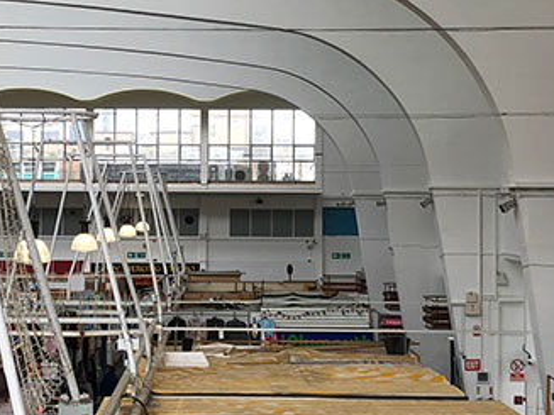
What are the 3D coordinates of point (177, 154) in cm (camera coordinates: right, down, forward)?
(-282, -148, 3503)

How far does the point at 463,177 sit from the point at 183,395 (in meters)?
7.81

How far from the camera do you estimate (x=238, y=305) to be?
2199 cm

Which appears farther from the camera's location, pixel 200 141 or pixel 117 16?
pixel 200 141

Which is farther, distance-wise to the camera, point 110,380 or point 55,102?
point 55,102

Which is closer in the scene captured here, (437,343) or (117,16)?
(117,16)

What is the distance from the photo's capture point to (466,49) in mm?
11820

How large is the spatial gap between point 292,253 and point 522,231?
22208mm

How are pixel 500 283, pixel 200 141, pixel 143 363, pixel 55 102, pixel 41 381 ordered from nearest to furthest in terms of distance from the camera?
1. pixel 41 381
2. pixel 143 363
3. pixel 500 283
4. pixel 55 102
5. pixel 200 141

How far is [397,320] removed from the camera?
22.0m

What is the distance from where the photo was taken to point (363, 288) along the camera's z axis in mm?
30444

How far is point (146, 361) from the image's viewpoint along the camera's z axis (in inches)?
417

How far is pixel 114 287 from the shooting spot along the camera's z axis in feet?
31.7

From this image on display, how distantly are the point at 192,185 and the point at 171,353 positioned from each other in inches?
850

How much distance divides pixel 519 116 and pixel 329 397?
435cm

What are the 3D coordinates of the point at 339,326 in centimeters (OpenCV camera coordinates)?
(94, 179, 1907)

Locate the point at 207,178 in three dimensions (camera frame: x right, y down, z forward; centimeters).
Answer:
(-192, -80, 3441)

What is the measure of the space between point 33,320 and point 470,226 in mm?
10732

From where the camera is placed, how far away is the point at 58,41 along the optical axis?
1782 cm

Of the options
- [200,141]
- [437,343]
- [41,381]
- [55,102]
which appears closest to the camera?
[41,381]

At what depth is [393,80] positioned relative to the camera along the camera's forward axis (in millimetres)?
15494

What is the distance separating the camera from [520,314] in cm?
1665

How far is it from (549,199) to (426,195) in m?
6.79
